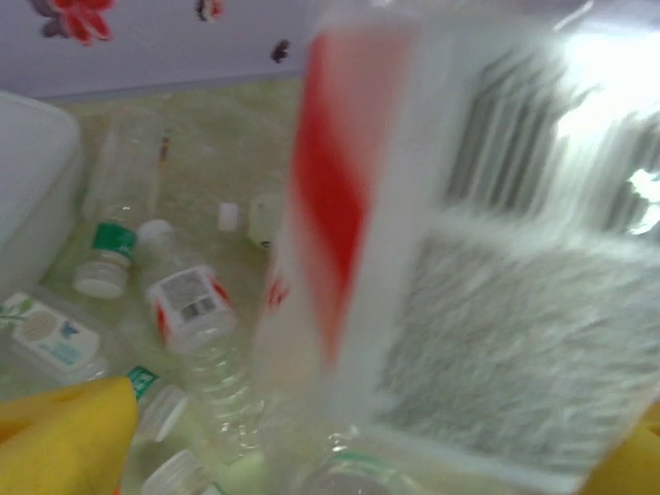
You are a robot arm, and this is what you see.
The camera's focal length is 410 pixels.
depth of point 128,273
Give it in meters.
About 0.372 meters
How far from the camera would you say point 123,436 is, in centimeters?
About 9.1 centimeters
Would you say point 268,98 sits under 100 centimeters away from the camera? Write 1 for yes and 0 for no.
1
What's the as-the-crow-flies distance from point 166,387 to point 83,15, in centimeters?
About 43.4 centimeters
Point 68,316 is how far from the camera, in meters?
About 0.306 meters
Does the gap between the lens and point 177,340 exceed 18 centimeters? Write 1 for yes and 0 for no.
1
